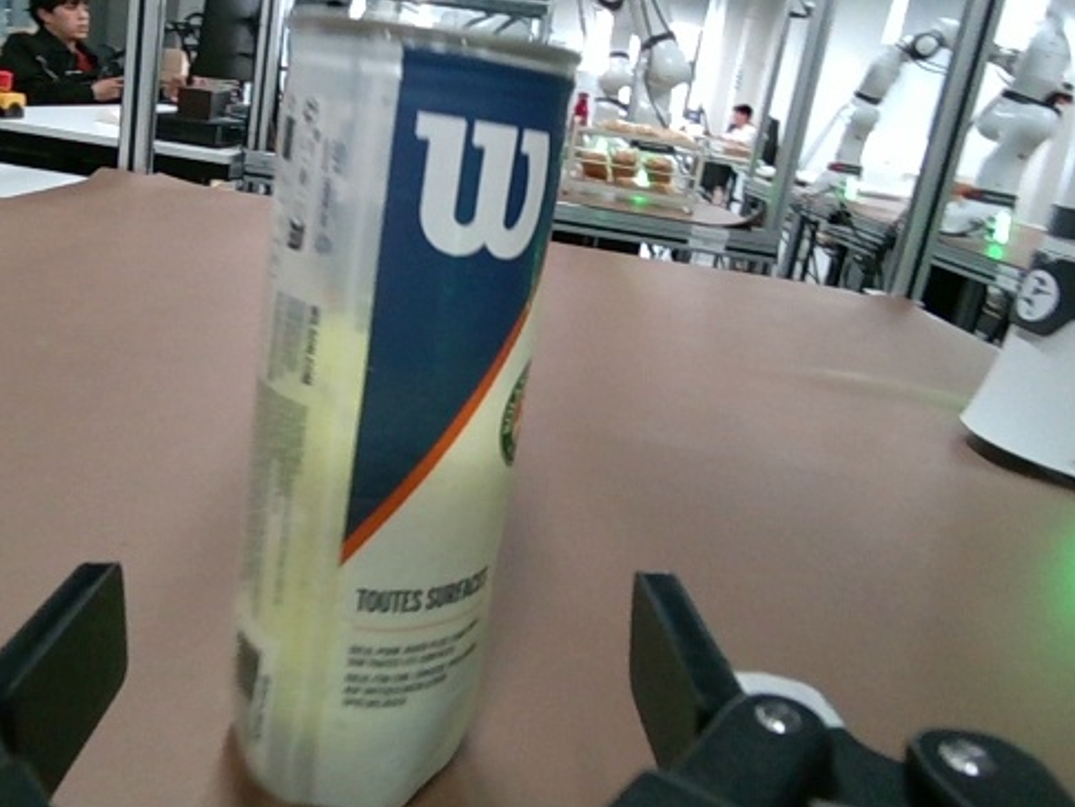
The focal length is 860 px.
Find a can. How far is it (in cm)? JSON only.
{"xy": [417, 134], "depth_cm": 19.2}
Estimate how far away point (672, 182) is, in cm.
206.0
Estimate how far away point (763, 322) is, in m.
0.94
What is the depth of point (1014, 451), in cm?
59.8
